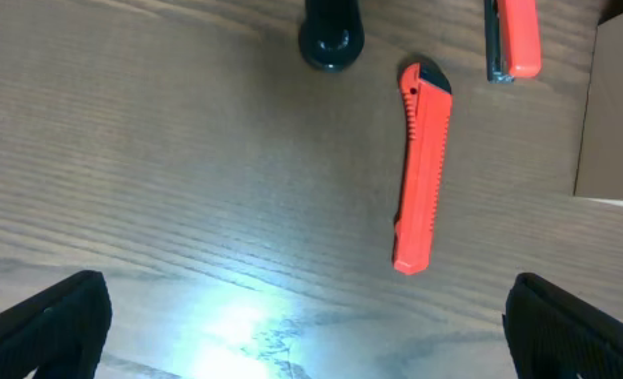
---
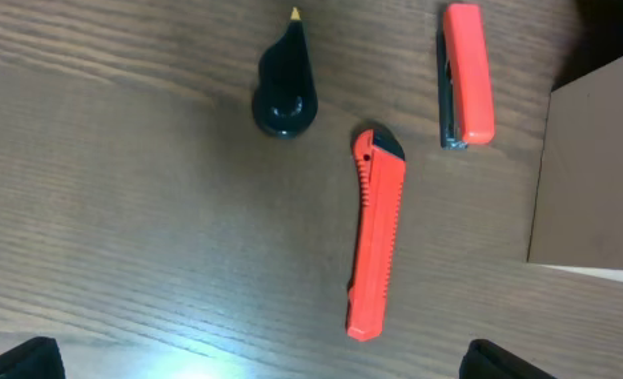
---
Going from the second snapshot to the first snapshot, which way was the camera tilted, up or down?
down
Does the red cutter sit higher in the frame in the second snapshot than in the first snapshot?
no
